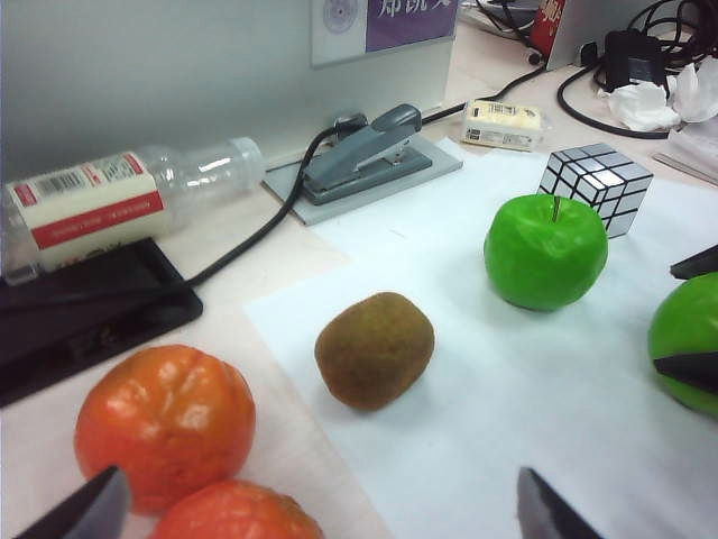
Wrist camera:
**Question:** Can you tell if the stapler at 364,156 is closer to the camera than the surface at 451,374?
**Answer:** No.

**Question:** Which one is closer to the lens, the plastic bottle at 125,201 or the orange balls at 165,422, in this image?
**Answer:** The orange balls.

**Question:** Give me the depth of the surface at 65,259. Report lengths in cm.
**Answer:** About 34.5 centimeters from the camera.

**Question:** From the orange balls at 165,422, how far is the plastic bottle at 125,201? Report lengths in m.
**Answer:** Roughly 0.196 meters.

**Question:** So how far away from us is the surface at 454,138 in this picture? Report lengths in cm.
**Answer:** I'd estimate 54.5 centimeters.

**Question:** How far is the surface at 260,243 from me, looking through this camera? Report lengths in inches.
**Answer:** Somewhere near 15.9 inches.

